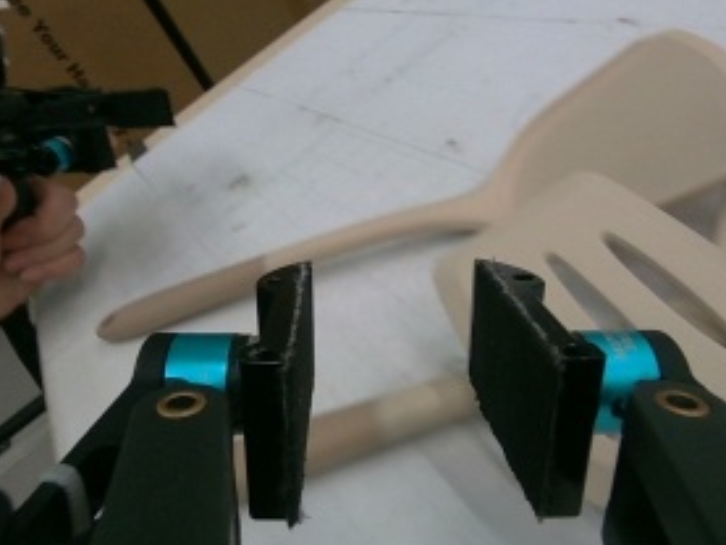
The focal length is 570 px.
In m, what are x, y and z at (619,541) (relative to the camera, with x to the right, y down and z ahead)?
(0.032, 0.034, 0.072)

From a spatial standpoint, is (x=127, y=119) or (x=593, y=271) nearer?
(x=593, y=271)

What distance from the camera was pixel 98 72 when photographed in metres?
1.755

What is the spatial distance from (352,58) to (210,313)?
0.856 feet

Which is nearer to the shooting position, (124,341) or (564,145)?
(564,145)

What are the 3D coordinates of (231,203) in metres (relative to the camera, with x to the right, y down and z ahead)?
(-0.087, -0.046, 0.376)

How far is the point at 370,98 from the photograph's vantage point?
0.393m

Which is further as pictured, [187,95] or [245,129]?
[187,95]

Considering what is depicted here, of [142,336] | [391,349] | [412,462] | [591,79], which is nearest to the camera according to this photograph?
[412,462]

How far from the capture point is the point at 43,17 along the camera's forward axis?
1627 millimetres

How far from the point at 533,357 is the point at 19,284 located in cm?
36.9

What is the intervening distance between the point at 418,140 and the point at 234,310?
141 millimetres

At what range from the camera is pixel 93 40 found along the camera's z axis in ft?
5.614

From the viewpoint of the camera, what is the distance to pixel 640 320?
161 mm

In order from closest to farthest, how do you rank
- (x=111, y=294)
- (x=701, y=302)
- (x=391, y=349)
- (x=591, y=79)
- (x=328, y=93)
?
(x=701, y=302), (x=391, y=349), (x=591, y=79), (x=111, y=294), (x=328, y=93)

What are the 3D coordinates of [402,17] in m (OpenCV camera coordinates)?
(0.031, -0.209, 0.473)

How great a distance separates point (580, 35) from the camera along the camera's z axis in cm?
32.8

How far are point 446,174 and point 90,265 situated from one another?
10.72 inches

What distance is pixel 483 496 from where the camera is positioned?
0.171 meters

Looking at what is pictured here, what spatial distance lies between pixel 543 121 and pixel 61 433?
10.98 inches

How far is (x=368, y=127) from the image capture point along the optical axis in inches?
14.39

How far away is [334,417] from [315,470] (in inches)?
0.74

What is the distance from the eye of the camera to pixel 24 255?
1.127 feet
